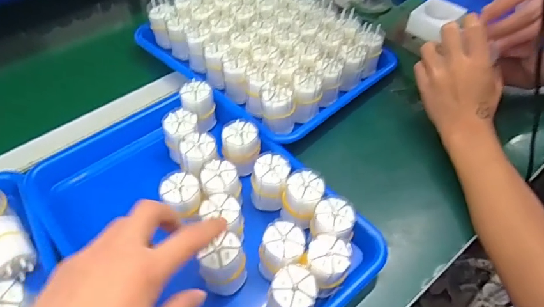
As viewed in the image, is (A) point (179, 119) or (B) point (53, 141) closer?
(A) point (179, 119)

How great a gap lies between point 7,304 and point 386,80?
0.513 meters

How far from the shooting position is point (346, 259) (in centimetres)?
35.9

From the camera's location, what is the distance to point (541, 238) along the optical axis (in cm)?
39.1

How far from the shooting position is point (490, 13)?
1.537 ft

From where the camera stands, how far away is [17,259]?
1.275 ft

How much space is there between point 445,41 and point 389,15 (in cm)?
17.2

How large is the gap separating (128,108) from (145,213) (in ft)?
1.096

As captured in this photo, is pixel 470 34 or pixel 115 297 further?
pixel 470 34

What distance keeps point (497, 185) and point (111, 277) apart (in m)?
0.380

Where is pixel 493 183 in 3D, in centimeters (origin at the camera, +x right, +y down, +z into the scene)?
(23.3, 3.2, 43.5)

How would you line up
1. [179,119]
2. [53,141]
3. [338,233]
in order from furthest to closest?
[53,141] → [179,119] → [338,233]

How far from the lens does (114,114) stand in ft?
1.944

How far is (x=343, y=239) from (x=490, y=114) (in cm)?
23.8

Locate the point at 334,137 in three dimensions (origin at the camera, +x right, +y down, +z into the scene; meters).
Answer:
(0.089, -0.023, 0.591)

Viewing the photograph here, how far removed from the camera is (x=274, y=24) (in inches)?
22.51

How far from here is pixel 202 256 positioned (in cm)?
35.8

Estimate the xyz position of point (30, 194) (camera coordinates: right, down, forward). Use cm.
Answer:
(-25.6, 4.4, 43.9)

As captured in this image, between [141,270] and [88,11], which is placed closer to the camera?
[141,270]

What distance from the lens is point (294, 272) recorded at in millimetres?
350

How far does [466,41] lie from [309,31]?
20.1 cm

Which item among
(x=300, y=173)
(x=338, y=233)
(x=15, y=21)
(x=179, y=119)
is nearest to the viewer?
(x=338, y=233)

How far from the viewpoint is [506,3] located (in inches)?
18.12
